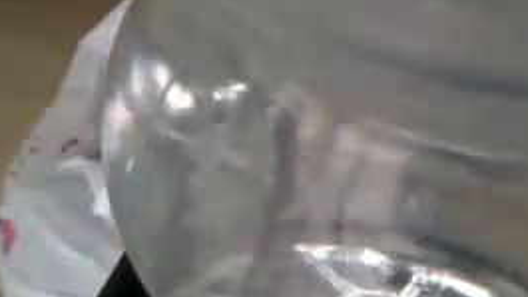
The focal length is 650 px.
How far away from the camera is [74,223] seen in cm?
47.4

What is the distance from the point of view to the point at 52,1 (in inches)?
30.54

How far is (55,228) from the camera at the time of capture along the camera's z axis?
477mm

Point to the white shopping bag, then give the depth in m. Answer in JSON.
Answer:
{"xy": [64, 200], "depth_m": 0.486}

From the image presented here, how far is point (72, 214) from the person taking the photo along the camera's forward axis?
0.479m

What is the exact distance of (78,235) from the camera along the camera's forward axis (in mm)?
468

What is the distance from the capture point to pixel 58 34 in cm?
74.3

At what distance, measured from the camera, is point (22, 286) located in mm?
480
